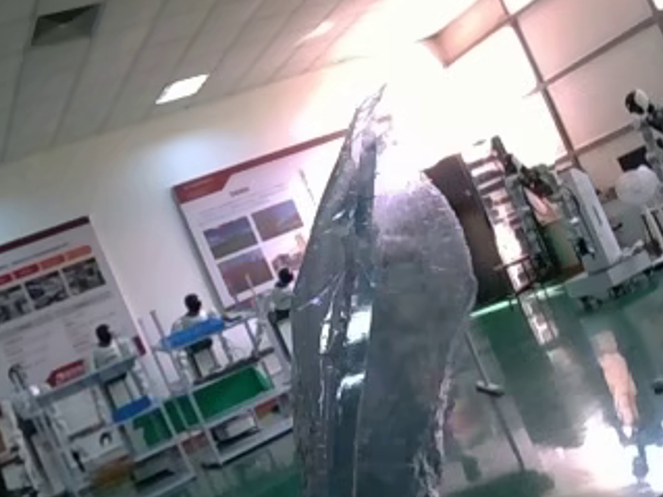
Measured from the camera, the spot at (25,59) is 6.27 m away.
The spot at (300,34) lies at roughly 8.25 m from the camera.
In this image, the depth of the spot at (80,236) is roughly 8.04 m.
